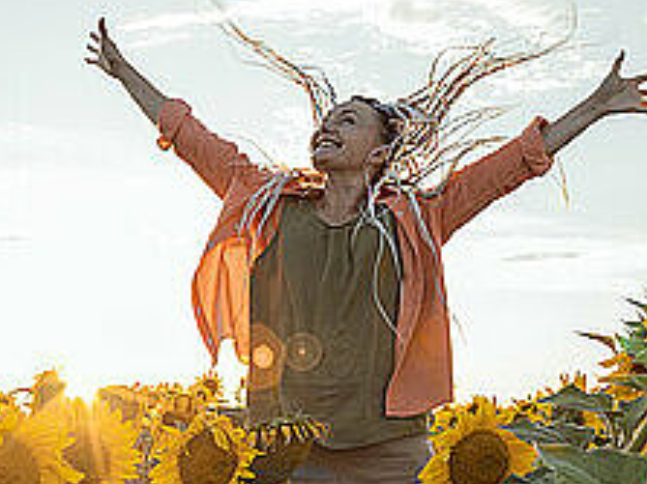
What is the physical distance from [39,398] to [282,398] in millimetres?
1031

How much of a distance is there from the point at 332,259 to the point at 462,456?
1226 mm

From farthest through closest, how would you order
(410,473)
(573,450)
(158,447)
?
1. (410,473)
2. (158,447)
3. (573,450)

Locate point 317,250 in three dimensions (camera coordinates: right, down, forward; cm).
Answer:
(-2, 4, 497)

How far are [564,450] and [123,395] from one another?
124 inches

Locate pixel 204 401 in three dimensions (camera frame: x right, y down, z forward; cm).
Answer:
(-48, 65, 442)

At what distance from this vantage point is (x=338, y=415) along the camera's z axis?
467 cm

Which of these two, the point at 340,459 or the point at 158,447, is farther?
the point at 340,459

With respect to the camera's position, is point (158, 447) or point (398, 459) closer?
point (158, 447)

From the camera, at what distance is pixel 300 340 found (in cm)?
488

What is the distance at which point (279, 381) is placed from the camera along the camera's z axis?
485 centimetres

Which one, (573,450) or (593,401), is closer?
(573,450)

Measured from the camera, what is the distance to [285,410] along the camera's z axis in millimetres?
4665

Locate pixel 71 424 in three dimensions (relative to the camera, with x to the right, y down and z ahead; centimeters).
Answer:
(-65, 48, 284)

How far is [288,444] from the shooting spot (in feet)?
12.8

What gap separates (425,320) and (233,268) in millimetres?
984

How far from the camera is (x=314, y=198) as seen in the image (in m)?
5.24

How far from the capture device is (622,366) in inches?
112

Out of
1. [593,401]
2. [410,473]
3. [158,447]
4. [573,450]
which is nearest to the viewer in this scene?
[573,450]

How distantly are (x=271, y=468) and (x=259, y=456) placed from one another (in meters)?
0.11

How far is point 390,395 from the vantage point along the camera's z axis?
184 inches

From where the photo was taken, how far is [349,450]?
4655 millimetres

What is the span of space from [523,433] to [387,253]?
117 inches
